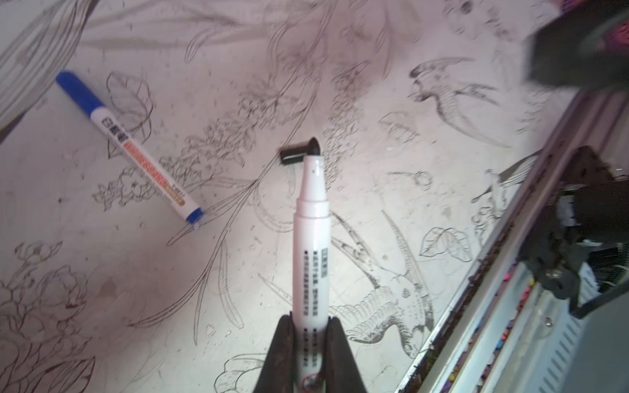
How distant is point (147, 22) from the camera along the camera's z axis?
0.654 feet

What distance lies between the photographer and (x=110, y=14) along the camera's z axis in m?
0.192

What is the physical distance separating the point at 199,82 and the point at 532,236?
15.13 inches

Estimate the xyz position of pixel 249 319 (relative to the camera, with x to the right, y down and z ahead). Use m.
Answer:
(-0.051, 0.090, 0.187)

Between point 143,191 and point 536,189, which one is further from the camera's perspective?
point 536,189

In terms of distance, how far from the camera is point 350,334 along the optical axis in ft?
0.689

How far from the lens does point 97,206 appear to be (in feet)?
0.557

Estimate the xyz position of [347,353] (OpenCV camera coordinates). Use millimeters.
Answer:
(10, 44, 72)

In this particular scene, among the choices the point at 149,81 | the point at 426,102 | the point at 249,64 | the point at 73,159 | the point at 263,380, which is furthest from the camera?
the point at 426,102

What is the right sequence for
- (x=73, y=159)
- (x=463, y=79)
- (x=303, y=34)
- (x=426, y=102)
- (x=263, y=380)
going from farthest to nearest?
(x=463, y=79), (x=426, y=102), (x=303, y=34), (x=73, y=159), (x=263, y=380)

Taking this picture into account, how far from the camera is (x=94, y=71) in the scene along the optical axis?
182mm

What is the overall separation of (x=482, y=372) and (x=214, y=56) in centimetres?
38.2

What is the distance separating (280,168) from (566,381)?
0.371 m

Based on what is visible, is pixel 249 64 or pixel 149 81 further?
pixel 249 64

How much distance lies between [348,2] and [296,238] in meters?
0.287

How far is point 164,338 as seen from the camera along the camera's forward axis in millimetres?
170

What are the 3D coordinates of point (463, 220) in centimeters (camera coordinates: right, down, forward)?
(16.3, 2.5, 26.6)

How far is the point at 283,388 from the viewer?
0.061 meters

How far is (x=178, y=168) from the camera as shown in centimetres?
18.9

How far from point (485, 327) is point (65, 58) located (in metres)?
0.440

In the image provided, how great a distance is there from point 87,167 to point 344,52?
24.8 cm

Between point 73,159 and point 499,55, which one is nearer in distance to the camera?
point 73,159

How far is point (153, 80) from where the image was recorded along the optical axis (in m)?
0.194
